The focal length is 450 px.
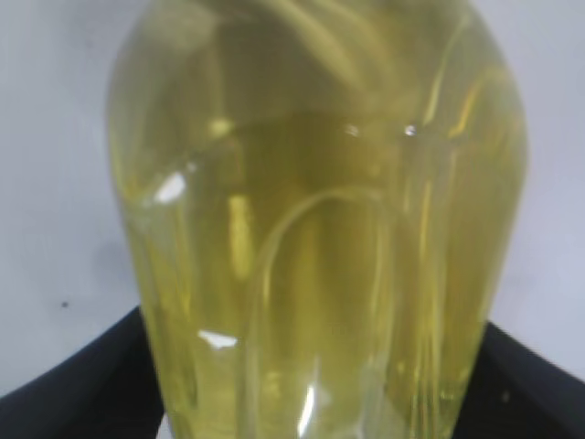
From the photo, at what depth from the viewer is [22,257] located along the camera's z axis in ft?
0.42

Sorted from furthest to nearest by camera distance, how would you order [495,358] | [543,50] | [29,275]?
[29,275]
[543,50]
[495,358]

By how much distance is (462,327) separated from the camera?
3.84 inches

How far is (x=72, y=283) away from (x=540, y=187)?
0.449 ft

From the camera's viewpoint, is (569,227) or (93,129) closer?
(93,129)

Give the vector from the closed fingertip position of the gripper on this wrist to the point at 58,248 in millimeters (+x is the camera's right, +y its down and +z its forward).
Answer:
(-68, -19, 6)

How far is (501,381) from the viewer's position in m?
0.08

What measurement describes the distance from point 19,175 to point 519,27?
0.409ft

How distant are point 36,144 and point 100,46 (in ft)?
0.10

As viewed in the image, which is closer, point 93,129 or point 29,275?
point 93,129

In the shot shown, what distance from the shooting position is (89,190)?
11.8cm

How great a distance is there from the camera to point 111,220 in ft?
0.40

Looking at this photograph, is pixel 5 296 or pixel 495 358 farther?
pixel 5 296

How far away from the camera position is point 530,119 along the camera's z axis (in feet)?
0.38

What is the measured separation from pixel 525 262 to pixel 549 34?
6.9cm

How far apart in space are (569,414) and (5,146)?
0.13 m

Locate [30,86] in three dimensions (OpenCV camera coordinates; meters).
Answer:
(-0.059, -0.027, 0.103)

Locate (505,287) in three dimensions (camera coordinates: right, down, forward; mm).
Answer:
(69, 27, 146)

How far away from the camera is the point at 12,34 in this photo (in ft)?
0.32

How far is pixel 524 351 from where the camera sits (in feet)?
0.29

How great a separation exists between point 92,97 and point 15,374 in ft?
0.35

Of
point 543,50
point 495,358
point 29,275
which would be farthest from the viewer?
point 29,275

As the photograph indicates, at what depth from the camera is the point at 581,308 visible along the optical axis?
0.15 m

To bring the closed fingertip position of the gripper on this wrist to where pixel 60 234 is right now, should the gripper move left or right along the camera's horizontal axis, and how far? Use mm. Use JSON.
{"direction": "left", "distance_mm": 66}

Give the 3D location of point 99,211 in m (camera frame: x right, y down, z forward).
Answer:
(-0.052, 0.002, 0.121)

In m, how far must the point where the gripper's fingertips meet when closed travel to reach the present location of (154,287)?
0.05

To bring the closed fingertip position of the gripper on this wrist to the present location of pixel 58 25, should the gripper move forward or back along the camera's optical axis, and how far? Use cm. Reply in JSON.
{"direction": "back", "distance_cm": 2.4}
